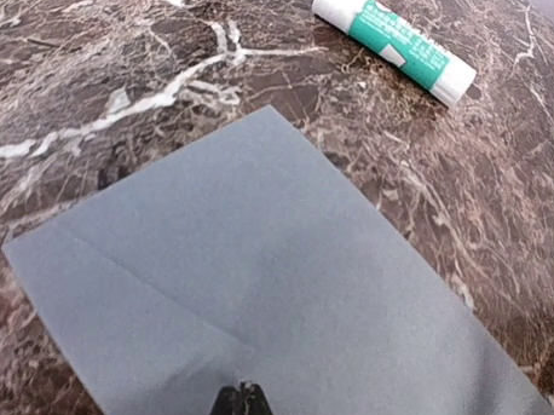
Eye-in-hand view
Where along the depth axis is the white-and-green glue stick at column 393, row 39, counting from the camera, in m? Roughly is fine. About 0.18 m from the camera.
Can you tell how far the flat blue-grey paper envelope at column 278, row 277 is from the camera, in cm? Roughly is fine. 12 cm from the camera.
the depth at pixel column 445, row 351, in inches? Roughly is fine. About 5 in from the camera.
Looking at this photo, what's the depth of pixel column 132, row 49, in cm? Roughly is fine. 16 cm.
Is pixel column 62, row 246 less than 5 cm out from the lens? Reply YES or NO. NO
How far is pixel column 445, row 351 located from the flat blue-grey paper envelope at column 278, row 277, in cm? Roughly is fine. They're about 6 cm apart.
